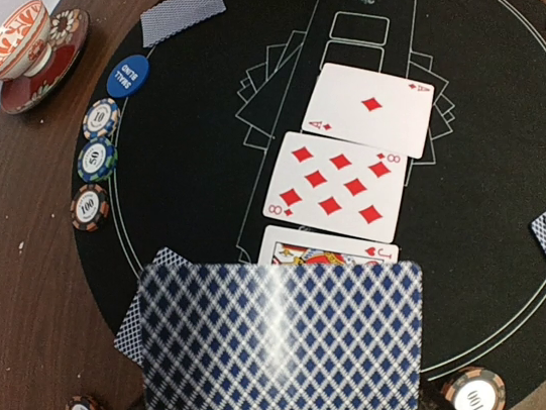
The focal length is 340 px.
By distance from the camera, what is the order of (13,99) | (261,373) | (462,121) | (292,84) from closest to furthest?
(261,373) < (462,121) < (292,84) < (13,99)

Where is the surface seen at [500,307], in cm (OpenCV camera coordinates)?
(14.0, 6.4, 17.1)

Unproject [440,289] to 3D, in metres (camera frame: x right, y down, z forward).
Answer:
(0.101, 0.051, 0.184)

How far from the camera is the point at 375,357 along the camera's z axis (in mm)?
62

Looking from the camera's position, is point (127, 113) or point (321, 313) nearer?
point (321, 313)

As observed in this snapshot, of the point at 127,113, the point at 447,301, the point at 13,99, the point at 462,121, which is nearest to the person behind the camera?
the point at 447,301

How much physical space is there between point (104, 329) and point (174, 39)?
0.262 metres

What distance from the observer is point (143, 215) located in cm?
24.4

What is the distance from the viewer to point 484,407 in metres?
0.146

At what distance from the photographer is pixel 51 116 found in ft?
1.019

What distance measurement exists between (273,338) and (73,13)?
46.6cm

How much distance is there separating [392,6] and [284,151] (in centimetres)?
16.6

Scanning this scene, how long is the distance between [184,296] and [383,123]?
196 mm

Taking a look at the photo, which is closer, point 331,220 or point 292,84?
point 331,220

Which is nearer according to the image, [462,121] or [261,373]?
[261,373]

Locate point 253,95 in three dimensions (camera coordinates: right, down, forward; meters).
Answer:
(-0.015, -0.083, 0.250)

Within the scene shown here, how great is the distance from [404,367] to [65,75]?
0.419 meters

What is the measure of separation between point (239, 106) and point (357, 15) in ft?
0.423

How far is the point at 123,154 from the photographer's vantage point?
10.41 inches

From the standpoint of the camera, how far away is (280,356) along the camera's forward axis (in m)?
0.061

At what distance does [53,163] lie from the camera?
0.949 feet

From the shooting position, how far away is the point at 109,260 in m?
0.241

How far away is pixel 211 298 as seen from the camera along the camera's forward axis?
0.063 m
